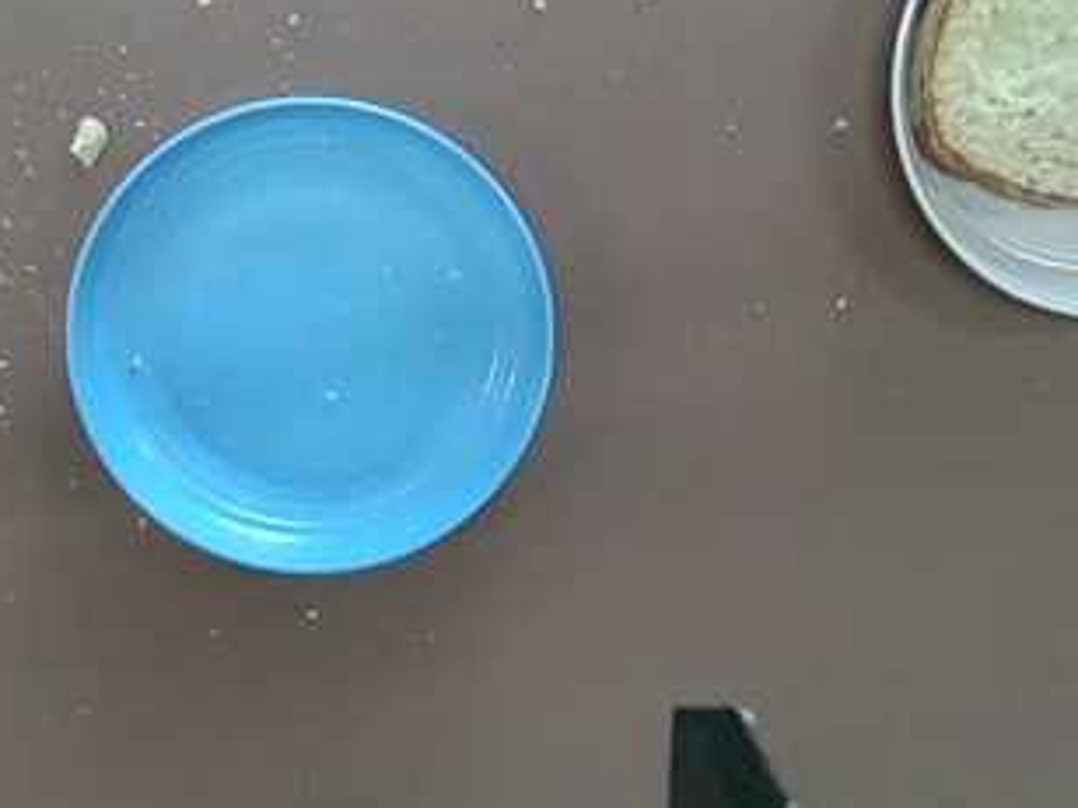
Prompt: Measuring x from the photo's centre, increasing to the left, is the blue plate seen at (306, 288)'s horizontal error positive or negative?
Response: positive

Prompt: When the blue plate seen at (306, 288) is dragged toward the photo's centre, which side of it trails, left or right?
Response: left

